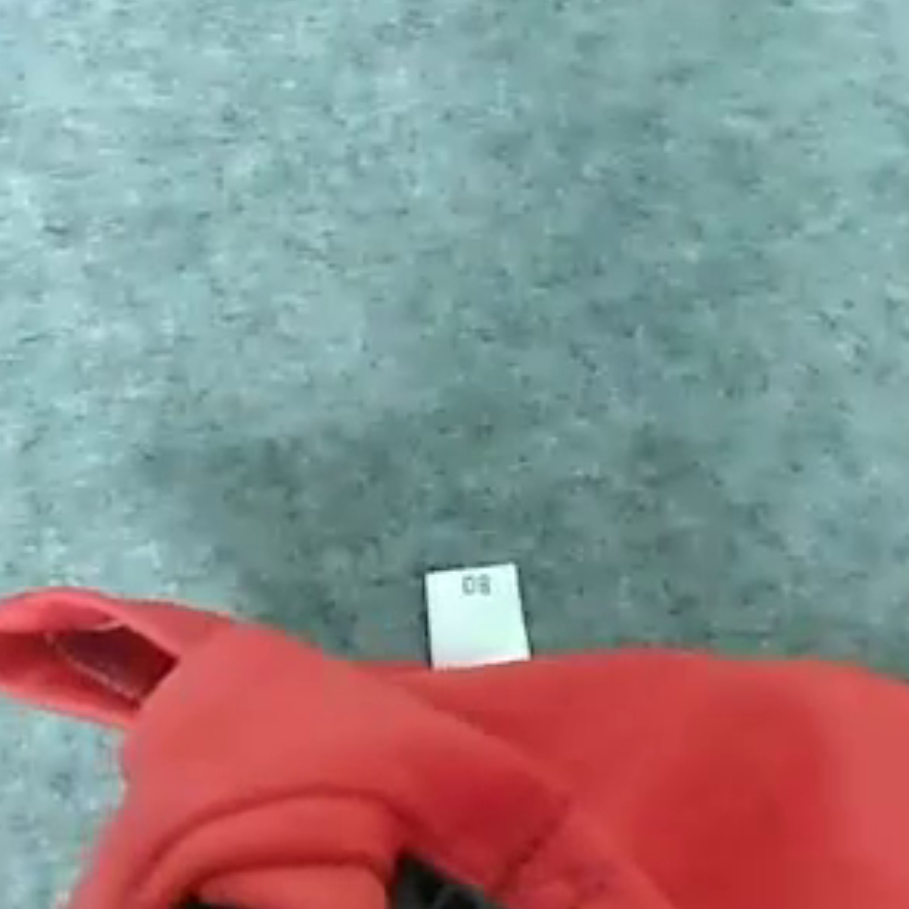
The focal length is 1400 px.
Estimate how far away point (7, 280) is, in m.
0.219
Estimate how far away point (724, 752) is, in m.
0.179
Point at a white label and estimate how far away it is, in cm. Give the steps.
Pixel: (473, 600)
Edges: (429, 621), (521, 610)
Size in the image = √((521 − 429)² + (621 − 610)²) = 93 px
Physical size ≈ 1.4 cm
Depth = focal length × physical size / size in the image = 1400 × 1.4 / 93 = 21.1 cm
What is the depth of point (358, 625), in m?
0.214
